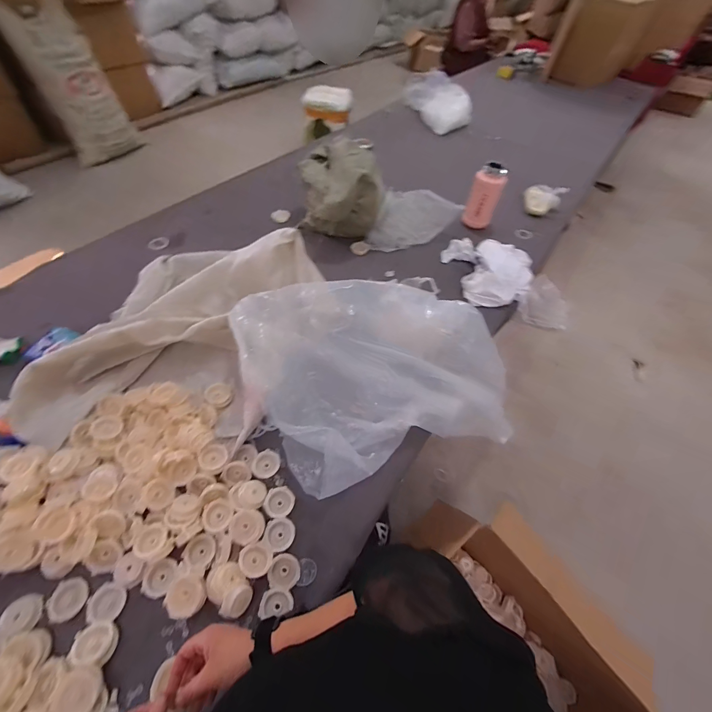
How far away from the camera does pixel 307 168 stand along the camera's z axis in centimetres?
114.3

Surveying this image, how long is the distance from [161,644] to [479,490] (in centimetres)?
127.6

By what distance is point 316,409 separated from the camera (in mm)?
781

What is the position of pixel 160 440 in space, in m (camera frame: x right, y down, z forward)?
(-0.411, 0.177, 0.707)

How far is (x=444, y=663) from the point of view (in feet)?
0.98

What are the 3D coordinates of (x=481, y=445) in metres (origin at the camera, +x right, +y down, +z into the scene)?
(0.554, 0.397, 1.491)

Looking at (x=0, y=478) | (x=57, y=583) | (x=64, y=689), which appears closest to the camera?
(x=64, y=689)

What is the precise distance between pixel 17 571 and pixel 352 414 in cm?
63.5

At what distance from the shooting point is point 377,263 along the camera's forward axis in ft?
3.82

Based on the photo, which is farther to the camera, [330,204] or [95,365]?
[330,204]

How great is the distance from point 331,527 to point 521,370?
1.81m

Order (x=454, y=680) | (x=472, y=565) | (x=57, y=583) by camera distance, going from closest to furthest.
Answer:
(x=454, y=680) → (x=57, y=583) → (x=472, y=565)

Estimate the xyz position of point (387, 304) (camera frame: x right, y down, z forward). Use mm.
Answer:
(78, -125, 821)

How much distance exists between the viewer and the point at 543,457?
196.4 centimetres

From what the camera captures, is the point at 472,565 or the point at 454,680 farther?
the point at 472,565

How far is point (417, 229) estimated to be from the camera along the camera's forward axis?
1.21m

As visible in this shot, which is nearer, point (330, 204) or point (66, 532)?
point (66, 532)

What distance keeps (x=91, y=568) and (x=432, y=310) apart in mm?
848

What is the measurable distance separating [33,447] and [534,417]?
223.8 cm

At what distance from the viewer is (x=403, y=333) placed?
2.709 ft

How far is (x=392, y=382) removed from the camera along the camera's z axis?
80.2 centimetres

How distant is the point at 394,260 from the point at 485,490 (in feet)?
3.50

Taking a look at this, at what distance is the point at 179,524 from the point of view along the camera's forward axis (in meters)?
0.60
